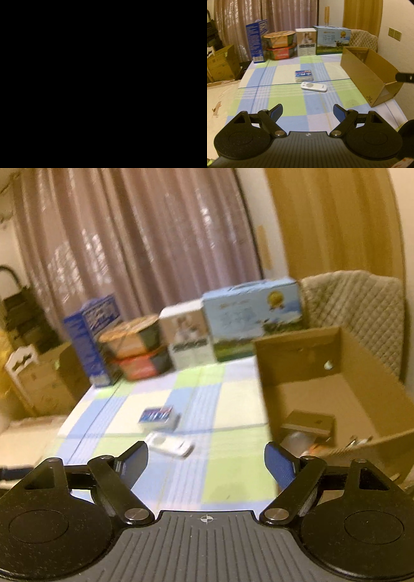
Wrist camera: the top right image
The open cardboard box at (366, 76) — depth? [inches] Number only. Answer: 13.7
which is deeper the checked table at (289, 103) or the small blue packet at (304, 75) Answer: small blue packet
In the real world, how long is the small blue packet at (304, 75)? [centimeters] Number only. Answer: 7.9
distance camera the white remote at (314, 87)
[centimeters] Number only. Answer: 41.5
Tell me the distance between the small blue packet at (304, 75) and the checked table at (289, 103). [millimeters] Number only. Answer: 147
